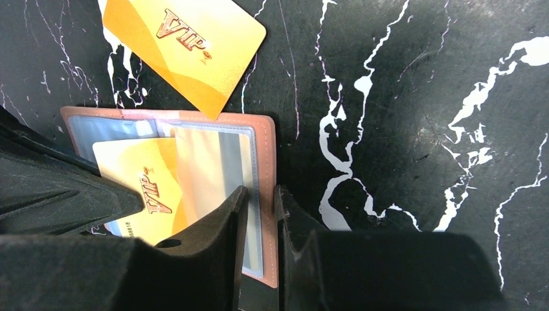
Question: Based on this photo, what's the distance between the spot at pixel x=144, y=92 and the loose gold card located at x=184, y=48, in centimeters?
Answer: 4.2 centimeters

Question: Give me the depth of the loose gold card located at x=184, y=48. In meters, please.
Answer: Roughly 0.141 meters.

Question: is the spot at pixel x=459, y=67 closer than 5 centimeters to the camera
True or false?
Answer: false

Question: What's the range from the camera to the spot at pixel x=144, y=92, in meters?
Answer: The depth is 0.164 meters.

